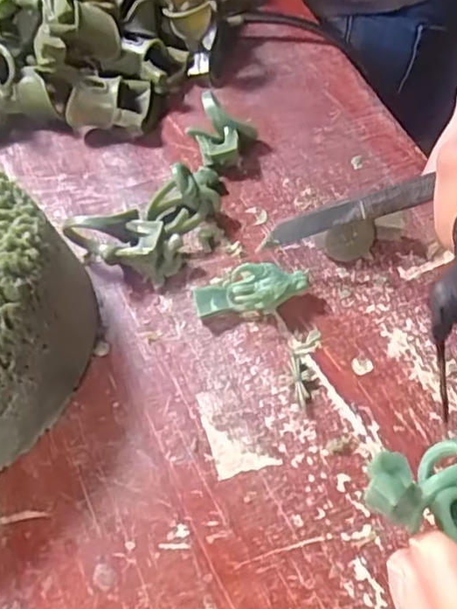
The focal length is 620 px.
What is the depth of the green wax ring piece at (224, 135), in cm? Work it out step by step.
Endpoints: (201, 94), (256, 140)
Real size ~ 3.0 cm
Size in the image = sqrt((256 - 201)**2 + (140 - 94)**2) = 72 px
Depth = focal length * real size / size in the image = 620 * 3.0 / 72 = 25.8 cm
